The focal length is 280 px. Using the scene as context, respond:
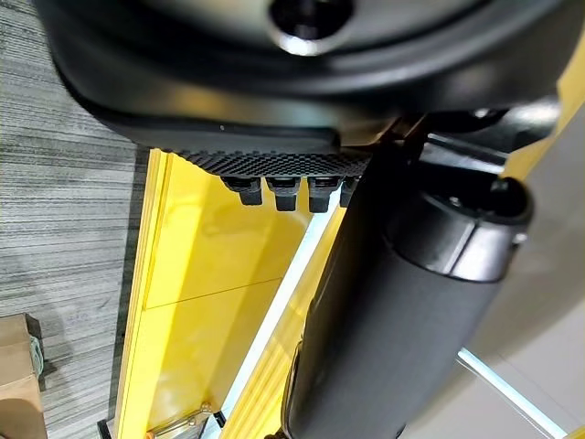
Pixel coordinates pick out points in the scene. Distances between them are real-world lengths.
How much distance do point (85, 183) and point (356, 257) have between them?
759mm

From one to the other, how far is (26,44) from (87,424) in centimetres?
137.6

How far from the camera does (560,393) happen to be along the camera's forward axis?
532 millimetres

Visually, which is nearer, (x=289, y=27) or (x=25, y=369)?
(x=289, y=27)

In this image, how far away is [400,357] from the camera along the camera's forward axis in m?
0.064

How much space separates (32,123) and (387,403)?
723mm

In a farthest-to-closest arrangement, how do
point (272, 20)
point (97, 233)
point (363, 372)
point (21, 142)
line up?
point (97, 233)
point (21, 142)
point (363, 372)
point (272, 20)

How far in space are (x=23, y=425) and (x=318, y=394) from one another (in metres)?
0.872

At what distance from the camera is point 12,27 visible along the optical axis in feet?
1.372

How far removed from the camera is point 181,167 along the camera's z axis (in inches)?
20.38

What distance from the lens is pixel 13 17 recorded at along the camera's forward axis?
41.2cm

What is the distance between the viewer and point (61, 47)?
4.6 cm

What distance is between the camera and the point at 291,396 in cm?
10.0

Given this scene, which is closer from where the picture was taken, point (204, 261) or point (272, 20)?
point (272, 20)

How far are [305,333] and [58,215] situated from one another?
0.779 metres

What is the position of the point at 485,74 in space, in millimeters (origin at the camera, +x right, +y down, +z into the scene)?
(28, -24, 43)

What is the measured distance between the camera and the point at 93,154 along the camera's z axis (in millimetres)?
597

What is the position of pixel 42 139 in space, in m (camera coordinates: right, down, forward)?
(-0.505, -0.172, 0.529)

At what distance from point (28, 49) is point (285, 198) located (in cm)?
59.4

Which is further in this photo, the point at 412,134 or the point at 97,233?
the point at 97,233

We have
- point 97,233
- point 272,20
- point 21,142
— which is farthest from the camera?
point 97,233

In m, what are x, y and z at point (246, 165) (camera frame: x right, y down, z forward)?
(-0.018, -0.020, 0.085)

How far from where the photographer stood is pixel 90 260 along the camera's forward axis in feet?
2.409
